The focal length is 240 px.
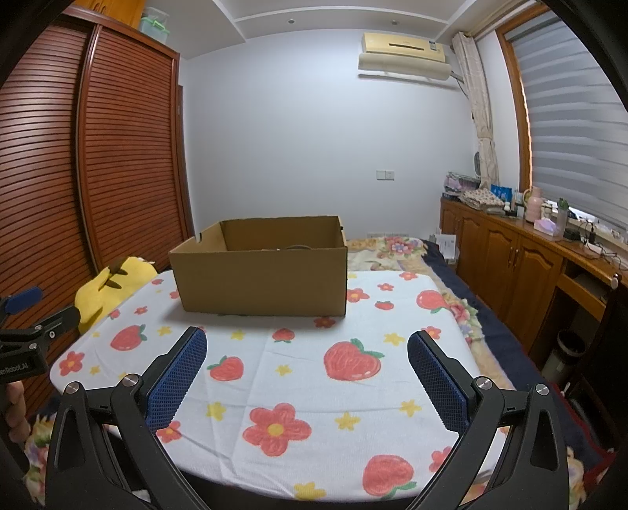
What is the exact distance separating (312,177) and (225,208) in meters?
0.91

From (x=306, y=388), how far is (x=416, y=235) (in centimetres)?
231.2

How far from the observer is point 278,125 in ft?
6.40

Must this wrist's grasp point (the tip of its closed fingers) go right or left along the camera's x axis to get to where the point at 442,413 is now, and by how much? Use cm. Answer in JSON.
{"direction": "right", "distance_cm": 4.9}

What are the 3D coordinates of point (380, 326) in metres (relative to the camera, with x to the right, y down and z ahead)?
(0.114, 0.105, 0.359)

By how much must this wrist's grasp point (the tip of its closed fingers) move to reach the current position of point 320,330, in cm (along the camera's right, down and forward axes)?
(1.8, 7.4, 23.5)

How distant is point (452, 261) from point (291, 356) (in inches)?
78.06

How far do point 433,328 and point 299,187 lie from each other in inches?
78.94

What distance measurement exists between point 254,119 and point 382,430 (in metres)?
2.36

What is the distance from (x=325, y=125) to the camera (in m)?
1.93

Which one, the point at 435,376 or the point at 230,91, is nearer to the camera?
the point at 435,376

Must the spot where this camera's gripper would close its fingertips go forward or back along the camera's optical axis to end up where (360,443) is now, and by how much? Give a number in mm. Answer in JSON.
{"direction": "forward", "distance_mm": 53}

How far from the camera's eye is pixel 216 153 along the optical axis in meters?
2.08

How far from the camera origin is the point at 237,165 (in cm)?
211.5

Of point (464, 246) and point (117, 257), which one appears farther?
point (464, 246)

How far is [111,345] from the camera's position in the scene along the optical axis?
299mm

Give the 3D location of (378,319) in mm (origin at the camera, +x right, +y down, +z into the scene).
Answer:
(117, 99, 377)

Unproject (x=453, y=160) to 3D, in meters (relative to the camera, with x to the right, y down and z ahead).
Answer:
(1.438, -0.973, 1.914)

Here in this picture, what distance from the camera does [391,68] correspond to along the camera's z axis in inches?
62.27

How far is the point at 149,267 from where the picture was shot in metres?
0.76

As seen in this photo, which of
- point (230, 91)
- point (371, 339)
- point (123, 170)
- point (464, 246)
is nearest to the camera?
point (371, 339)

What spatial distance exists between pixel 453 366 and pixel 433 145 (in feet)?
7.97

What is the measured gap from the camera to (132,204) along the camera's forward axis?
2.898ft

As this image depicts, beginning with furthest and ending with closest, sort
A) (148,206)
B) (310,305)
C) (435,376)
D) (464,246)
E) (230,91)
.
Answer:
(230,91), (464,246), (148,206), (310,305), (435,376)

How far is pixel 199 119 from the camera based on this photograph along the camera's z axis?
1943mm

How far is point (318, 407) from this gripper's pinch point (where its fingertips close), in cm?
16.2

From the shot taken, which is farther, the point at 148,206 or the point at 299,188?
the point at 299,188
